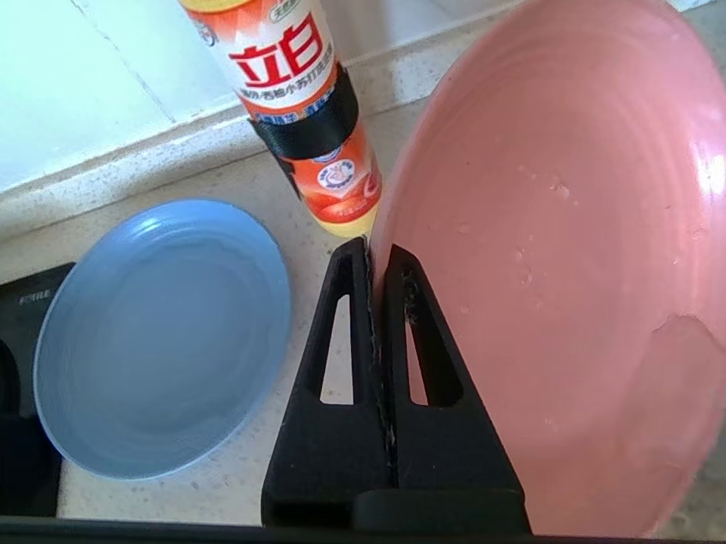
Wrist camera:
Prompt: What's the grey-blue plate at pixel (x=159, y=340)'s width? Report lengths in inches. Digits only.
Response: 8.1

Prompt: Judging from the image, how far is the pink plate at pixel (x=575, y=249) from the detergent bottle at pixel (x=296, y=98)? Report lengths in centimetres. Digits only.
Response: 14.7

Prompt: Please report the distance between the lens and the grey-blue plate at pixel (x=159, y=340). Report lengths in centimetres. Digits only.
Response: 37.5

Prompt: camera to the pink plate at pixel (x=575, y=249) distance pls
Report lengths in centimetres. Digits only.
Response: 19.2

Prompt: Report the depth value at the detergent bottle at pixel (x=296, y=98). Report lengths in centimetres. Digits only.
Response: 24.6

